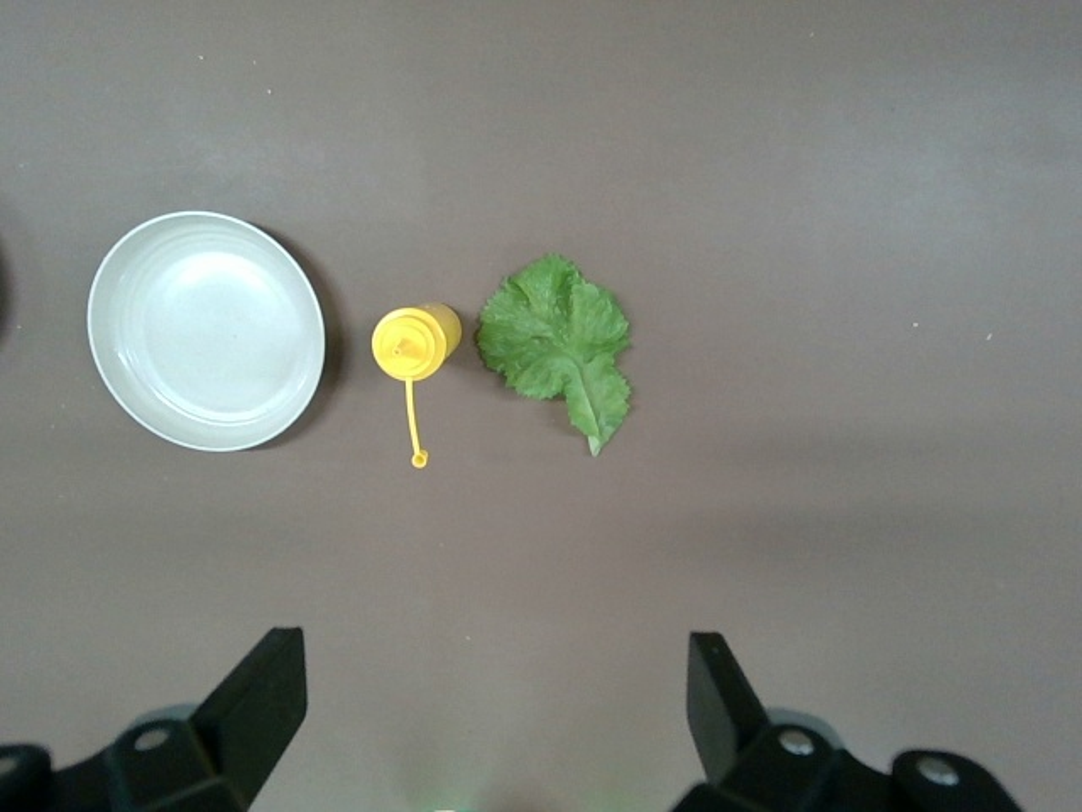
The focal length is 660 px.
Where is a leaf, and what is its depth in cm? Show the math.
Position in the image: (553, 329)
Edge pixels: (497, 289), (628, 394)
Apparent span = sqrt((628 - 497)^2 + (394 - 289)^2) = 168 px
Actual span ≈ 14.1 cm
Depth = focal length * actual span / apparent span = 660 * 14.1 / 168 = 55.4 cm
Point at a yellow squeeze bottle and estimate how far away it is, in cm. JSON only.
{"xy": [415, 339], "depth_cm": 41.0}
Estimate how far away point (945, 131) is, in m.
0.52
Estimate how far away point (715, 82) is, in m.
0.52
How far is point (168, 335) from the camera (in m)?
0.56
